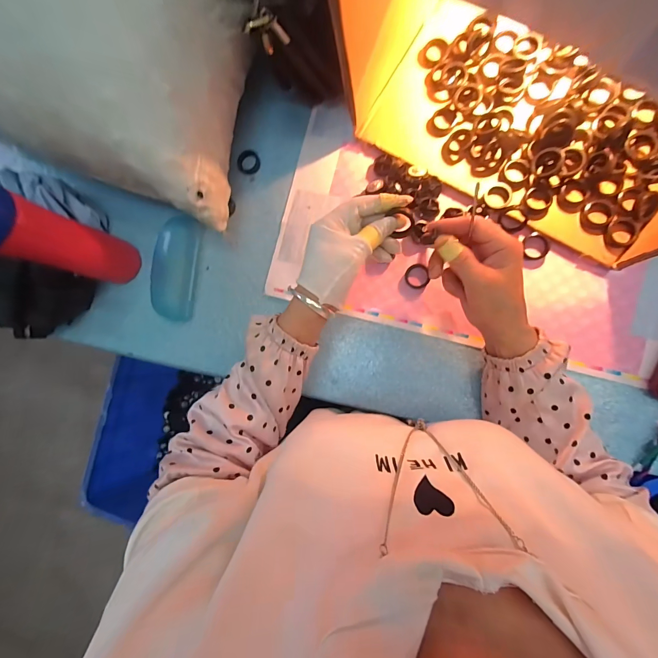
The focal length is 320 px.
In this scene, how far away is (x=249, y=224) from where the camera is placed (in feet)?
1.528

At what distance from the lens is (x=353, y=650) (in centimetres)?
13.5

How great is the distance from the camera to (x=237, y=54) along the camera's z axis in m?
0.391

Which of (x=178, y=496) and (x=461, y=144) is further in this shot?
(x=461, y=144)

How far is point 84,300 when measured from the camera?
49.6 centimetres

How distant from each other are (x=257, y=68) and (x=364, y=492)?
547 mm

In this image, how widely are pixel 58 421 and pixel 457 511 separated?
1781mm

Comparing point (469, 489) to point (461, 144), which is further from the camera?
point (461, 144)

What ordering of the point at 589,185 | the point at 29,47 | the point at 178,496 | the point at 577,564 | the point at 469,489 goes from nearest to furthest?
the point at 577,564
the point at 469,489
the point at 178,496
the point at 29,47
the point at 589,185

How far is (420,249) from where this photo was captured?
42.8 centimetres

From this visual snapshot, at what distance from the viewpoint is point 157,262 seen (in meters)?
0.468

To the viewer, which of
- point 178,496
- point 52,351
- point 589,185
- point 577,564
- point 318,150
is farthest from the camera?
point 52,351

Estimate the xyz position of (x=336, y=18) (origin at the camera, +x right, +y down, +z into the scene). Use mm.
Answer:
(7, -279, 285)

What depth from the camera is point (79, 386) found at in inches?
55.96

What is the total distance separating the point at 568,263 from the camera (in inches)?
15.70

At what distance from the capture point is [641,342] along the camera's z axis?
15.05 inches

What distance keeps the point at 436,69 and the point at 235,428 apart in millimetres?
517

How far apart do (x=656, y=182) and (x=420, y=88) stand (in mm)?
309

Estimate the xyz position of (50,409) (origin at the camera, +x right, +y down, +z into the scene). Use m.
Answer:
(-1.222, 0.352, 1.391)

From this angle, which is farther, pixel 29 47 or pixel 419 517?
pixel 29 47

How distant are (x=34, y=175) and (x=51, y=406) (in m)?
1.366

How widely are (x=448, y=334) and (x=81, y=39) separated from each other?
19.82 inches

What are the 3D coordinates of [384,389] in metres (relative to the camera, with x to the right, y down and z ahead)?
(0.075, 0.081, 0.427)
